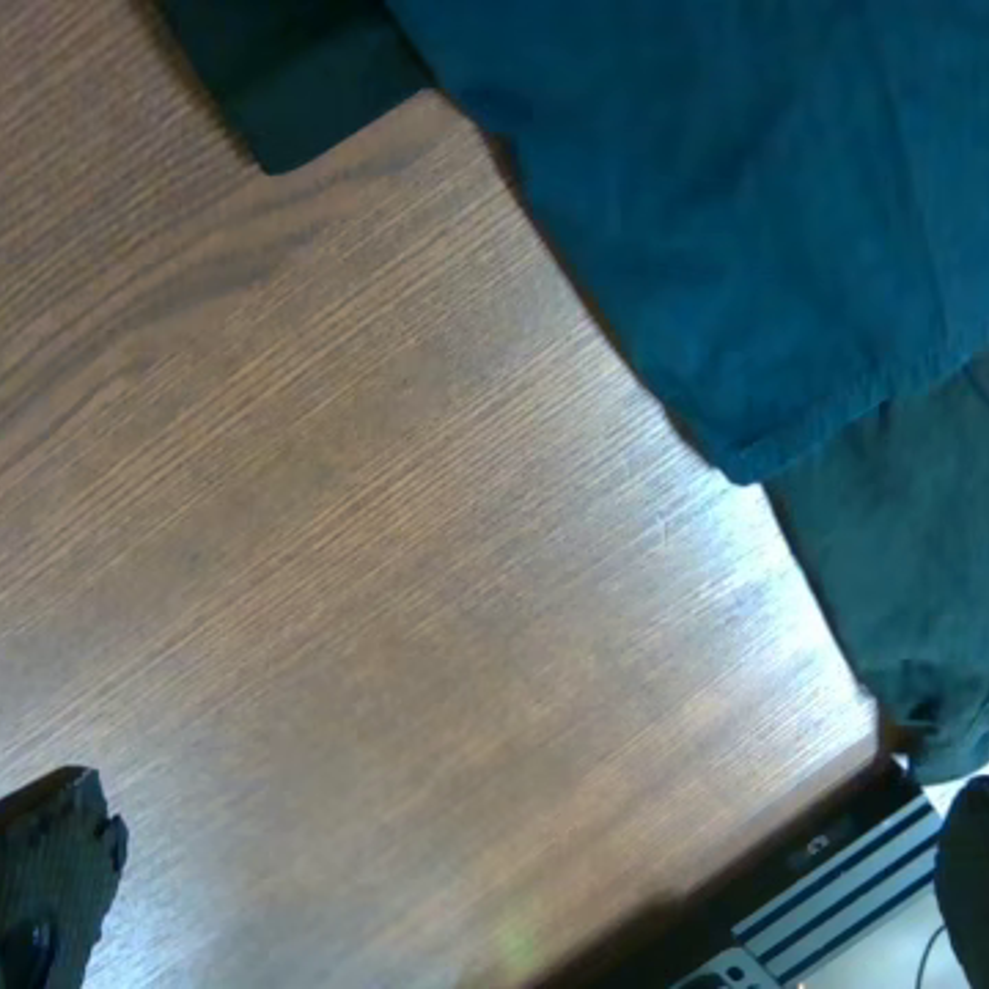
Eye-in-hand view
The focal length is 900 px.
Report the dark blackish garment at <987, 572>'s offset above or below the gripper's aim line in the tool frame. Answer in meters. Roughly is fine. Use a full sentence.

The up/down move of the end effector in its own frame that lines it up with the dark blackish garment at <987, 572> is 0.10 m down.

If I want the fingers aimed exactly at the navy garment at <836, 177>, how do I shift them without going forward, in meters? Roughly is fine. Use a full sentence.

Centering the claw on the navy garment at <836, 177> means moving it 0.09 m to the right and 0.05 m up.

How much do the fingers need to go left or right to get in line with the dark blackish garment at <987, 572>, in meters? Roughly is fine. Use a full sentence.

Seen from the wrist camera, the dark blackish garment at <987, 572> is offset from the fingertips by 0.18 m to the right.

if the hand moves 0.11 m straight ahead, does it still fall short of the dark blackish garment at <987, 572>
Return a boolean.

true

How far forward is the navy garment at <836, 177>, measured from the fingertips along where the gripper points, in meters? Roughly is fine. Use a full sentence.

The remaining forward travel before the fingers are even with the navy garment at <836, 177> is 0.20 m.

